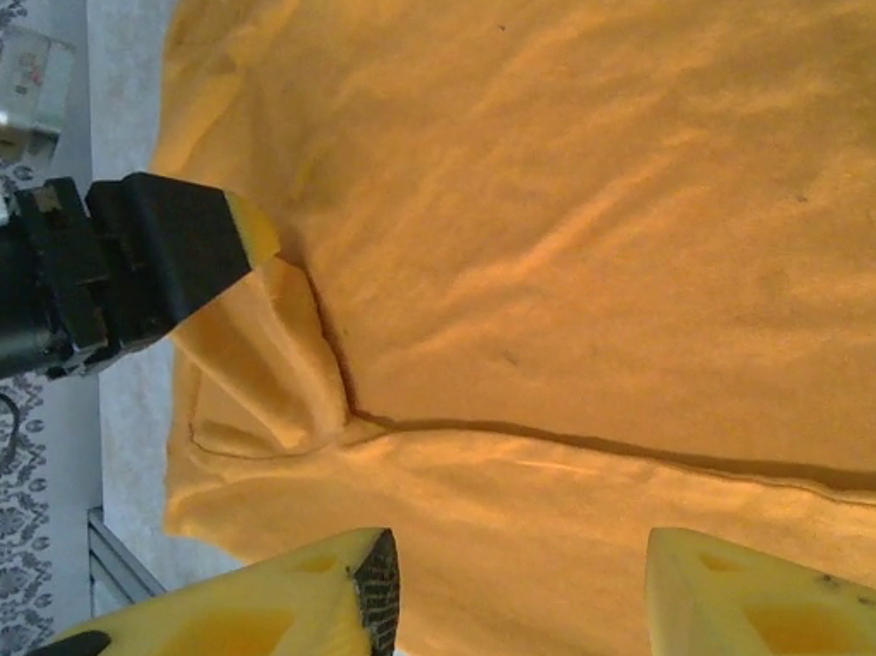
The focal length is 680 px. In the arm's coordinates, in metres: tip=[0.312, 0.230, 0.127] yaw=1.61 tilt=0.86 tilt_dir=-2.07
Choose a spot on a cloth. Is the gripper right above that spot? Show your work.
Cloth: at (662, 192)
Going straight down, the gripper lands at: (826, 427)
Offset right in the image ≈ -0.049 m
Offset up in the image ≈ 0.064 m
Image right, in the arm's axes = (cos(yaw), sin(yaw)) = (cos(1.61), sin(1.61)) = (-0.039, 0.999)
Image up, in the arm's axes = (-sin(yaw), cos(yaw)) = (-0.999, -0.039)
Move = offset right × image right + offset up × image up = -0.049 × (-0.039, 0.999) + 0.064 × (-0.999, -0.039) = (-0.062, -0.051) m
New position = tip + move = (0.312, 0.230) + (-0.062, -0.051) = (0.250, 0.179) m
Length of the move = √((-0.062)² + (-0.051)²) = 0.080 m
Lined up (within 0.02 m)? 0.080 ≥ 0.02, so no
